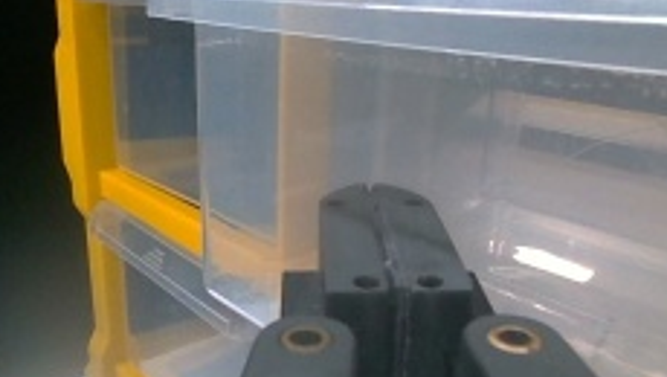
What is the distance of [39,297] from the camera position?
1.256m

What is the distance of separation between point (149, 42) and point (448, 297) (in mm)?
204

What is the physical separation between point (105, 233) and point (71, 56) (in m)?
0.075

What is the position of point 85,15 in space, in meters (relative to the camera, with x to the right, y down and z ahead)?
(-0.100, -0.070, 0.252)

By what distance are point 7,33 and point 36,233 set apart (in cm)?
38.4

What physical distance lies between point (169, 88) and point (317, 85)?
0.108 meters

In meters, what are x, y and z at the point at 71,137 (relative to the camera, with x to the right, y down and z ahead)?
(-0.115, -0.022, 0.273)

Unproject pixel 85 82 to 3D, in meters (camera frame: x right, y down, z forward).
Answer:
(-0.103, -0.044, 0.259)

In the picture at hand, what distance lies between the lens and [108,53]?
259mm

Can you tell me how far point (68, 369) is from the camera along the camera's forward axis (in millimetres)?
1341

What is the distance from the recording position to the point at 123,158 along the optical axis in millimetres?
266

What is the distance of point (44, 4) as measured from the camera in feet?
3.755

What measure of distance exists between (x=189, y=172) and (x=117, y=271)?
0.076 meters

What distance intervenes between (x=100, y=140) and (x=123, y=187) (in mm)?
26

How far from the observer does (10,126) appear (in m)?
1.139

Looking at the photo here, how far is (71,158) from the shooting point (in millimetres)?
276

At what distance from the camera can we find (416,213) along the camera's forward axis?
0.114 meters

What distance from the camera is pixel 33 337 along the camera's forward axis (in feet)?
4.158
